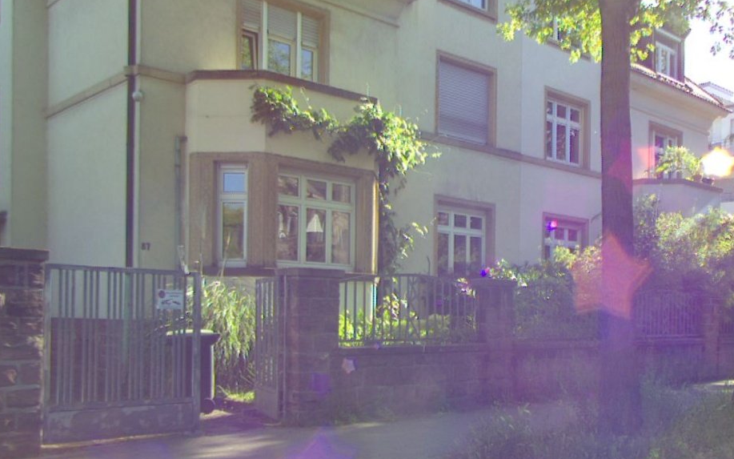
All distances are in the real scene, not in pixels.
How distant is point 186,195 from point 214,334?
2943mm

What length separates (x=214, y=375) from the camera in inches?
418

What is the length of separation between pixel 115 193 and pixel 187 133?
162cm

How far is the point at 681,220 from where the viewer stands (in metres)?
22.8

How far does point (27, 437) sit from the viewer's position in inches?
281

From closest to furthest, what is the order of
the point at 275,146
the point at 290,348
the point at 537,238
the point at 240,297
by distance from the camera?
the point at 290,348 < the point at 240,297 < the point at 275,146 < the point at 537,238

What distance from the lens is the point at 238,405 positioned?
10.8m

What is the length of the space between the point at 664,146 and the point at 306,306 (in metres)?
18.9

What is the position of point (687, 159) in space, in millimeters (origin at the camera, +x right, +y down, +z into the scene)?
(9514, -2016, 23496)

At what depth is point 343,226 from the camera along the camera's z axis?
16.4 m

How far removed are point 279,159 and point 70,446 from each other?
7.08 meters

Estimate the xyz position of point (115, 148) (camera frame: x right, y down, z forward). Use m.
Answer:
(-4.33, -1.32, 14.17)

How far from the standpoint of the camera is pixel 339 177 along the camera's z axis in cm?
1484

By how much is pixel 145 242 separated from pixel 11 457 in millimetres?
6651

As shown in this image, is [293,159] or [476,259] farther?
[476,259]

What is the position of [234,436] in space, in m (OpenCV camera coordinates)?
(-1.37, 2.05, 8.12)

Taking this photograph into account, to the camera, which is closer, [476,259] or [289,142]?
[289,142]

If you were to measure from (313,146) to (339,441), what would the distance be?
720 cm

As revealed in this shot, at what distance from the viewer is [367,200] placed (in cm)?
1499

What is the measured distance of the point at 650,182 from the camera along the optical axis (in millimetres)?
22953

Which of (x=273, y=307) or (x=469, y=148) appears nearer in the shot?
(x=273, y=307)

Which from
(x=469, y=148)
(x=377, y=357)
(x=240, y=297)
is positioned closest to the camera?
(x=377, y=357)

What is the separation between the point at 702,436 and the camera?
26.2 feet
